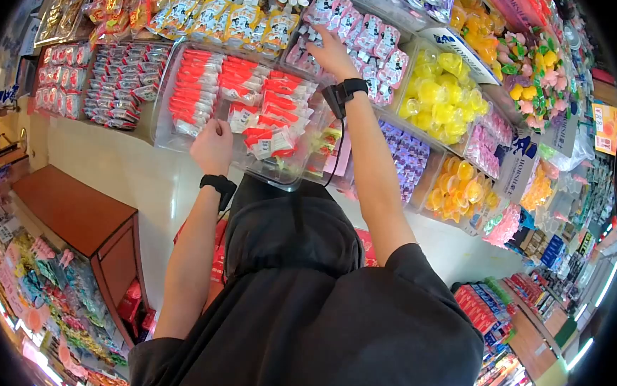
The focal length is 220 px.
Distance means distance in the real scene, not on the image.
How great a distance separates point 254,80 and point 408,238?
44.3cm

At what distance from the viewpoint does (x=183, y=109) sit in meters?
0.427

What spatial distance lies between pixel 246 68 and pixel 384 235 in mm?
436

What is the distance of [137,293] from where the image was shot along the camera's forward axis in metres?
1.438

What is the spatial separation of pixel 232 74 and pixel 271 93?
104 millimetres

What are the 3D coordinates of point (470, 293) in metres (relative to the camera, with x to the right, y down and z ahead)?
(2.179, 1.360, 2.072)

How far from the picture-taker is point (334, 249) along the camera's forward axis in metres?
0.427

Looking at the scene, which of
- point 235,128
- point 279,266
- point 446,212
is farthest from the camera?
point 446,212

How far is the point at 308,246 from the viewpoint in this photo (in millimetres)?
417

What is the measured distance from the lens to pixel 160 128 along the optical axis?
42.3cm

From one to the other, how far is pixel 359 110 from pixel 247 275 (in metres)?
0.350

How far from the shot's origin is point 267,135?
495 mm

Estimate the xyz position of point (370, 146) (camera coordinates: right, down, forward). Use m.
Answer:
(0.104, -0.076, 0.346)

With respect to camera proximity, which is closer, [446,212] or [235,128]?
[235,128]

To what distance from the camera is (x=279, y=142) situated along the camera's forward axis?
504 millimetres

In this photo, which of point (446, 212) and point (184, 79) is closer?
point (184, 79)

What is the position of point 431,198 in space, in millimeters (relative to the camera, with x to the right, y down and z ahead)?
(448, 24, 702)

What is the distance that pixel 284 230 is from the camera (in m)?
0.471

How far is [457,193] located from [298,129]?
581 mm

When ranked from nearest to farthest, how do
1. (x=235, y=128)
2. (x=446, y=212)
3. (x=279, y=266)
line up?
(x=279, y=266)
(x=235, y=128)
(x=446, y=212)

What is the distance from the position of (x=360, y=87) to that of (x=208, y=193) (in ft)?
1.097

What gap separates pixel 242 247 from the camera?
1.470ft
